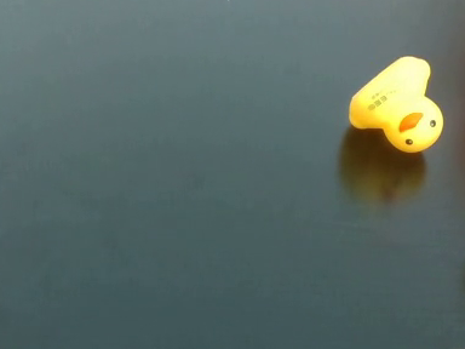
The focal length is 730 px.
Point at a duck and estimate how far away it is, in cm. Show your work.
Position in the image: (397, 106)
Edge pixels: (386, 136), (424, 59)
Size in the image = sqrt((424 - 386)^2 + (136 - 59)^2) = 86 px
True size ≈ 4.5 cm
Distance = focal length * true size / size in the image = 730 * 4.5 / 86 = 38.2 cm
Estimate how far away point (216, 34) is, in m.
0.49
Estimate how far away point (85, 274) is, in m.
0.31
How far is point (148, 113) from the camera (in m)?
0.41
